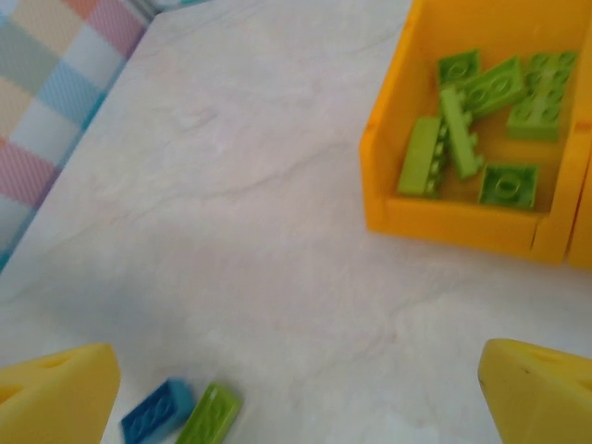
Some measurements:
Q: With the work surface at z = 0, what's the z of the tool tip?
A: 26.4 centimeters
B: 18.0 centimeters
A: B
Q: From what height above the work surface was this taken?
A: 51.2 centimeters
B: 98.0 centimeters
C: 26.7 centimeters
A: C
